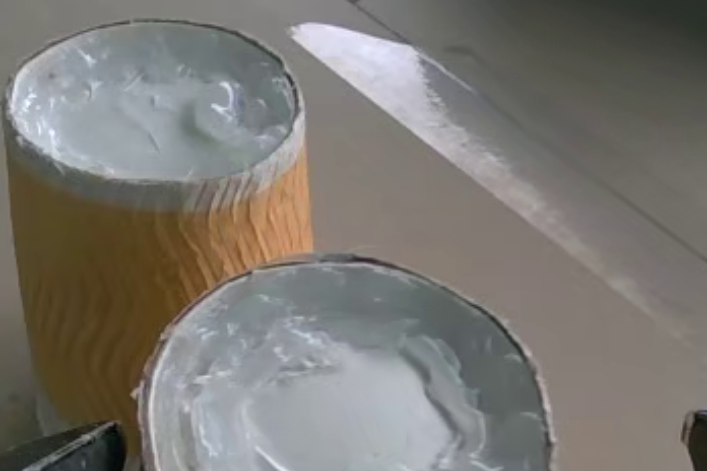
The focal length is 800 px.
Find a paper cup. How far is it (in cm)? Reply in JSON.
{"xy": [149, 202], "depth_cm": 12.6}
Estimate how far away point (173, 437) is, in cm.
9.8
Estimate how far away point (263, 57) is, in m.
0.151
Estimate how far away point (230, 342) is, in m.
0.108
